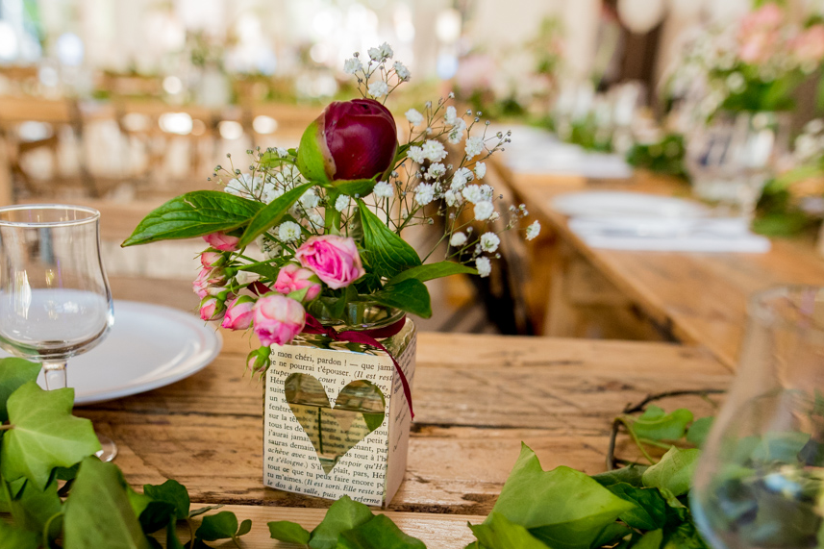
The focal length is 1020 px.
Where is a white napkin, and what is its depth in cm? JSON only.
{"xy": [671, 236], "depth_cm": 128.6}
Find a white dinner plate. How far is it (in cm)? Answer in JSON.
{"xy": [123, 351], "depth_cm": 74.6}
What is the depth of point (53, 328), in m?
0.551
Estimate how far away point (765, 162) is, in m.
1.494
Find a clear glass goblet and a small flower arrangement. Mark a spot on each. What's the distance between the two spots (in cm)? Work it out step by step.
Clear glass goblet: at (47, 286), depth ≈ 54.9 cm
Small flower arrangement: at (341, 213), depth ≈ 50.9 cm
Offset in the image plane ≈ 16.2 cm
Depth offset = 54.9 - 50.9 = 4.0 cm
Straight-line distance = √(offset in the image plane² + depth offset²) = √(16.2² + 4.0²) = 16.7 cm
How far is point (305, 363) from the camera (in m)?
0.537
